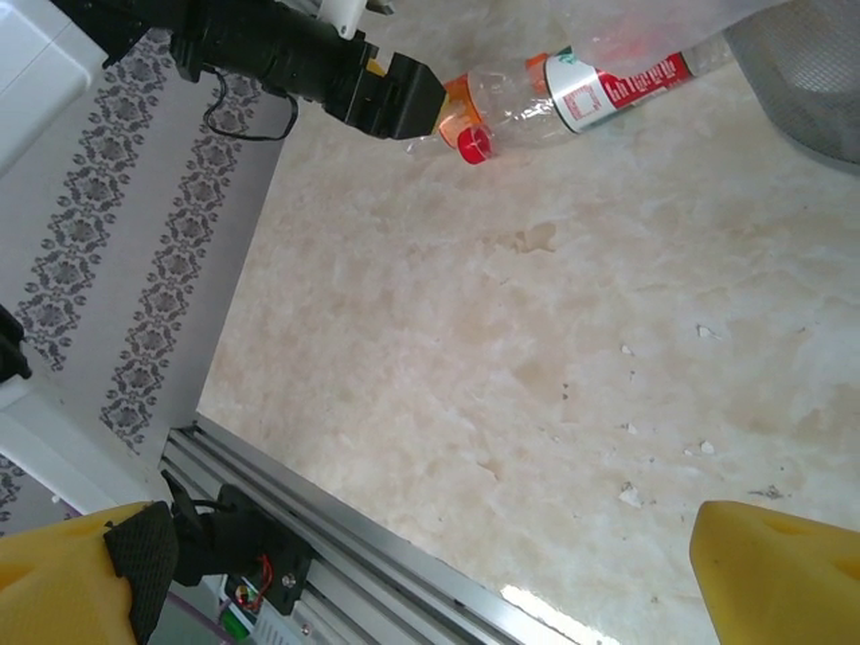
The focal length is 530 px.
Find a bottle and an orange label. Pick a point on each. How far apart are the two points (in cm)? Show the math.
Bottle: pixel (505, 106), depth ≈ 44.9 cm
Orange label: pixel (461, 117), depth ≈ 47.9 cm
Offset across the image ≈ 3.6 cm
Depth offset = 47.9 − 44.9 = 3.0 cm
Distance = √(offset across the image² + depth offset²) = √(3.6² + 3.0²) = 4.7 cm
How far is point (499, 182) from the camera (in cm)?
49.0
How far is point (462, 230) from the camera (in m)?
0.506
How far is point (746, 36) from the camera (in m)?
0.256
